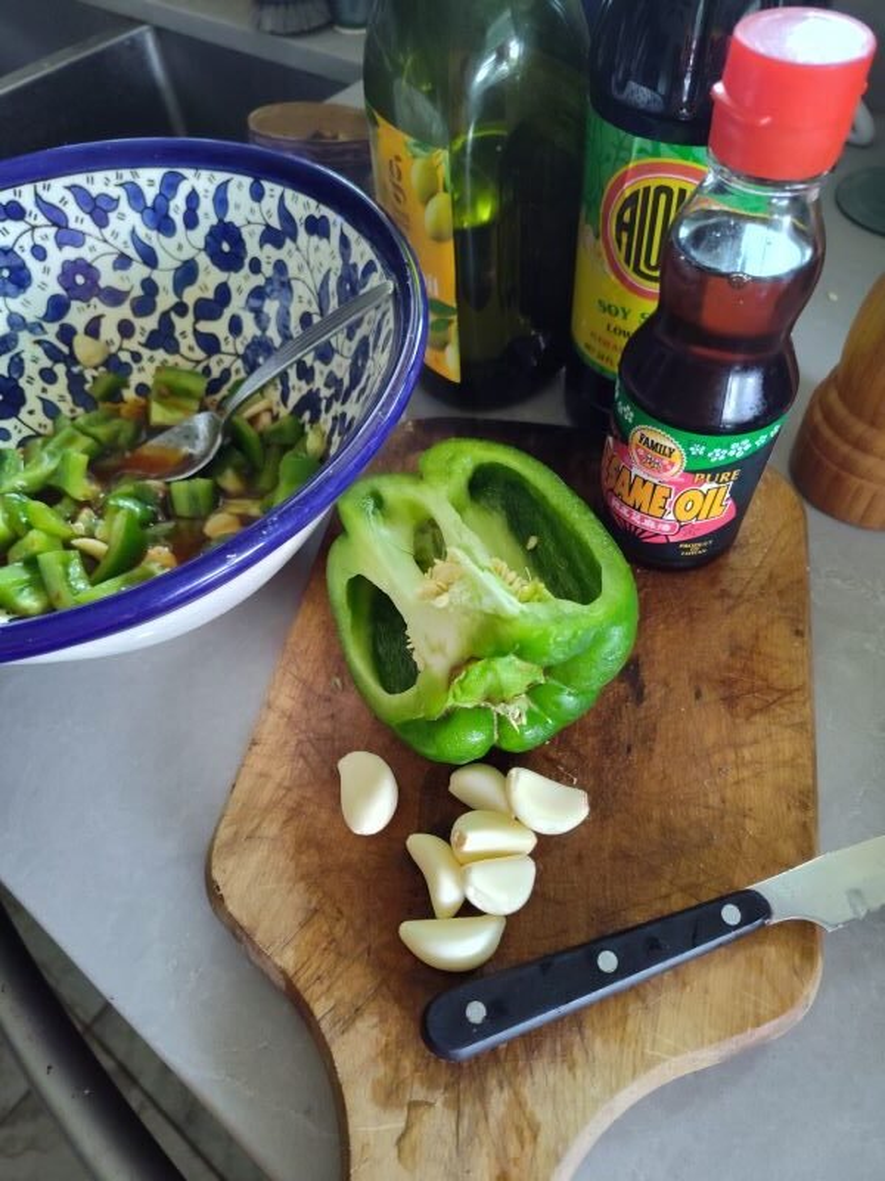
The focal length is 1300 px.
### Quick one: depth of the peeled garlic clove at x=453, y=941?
35.0 cm.

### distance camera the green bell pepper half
37.4 cm.

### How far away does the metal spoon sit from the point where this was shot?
45.2 cm.

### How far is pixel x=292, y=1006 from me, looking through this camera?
35.8 cm.

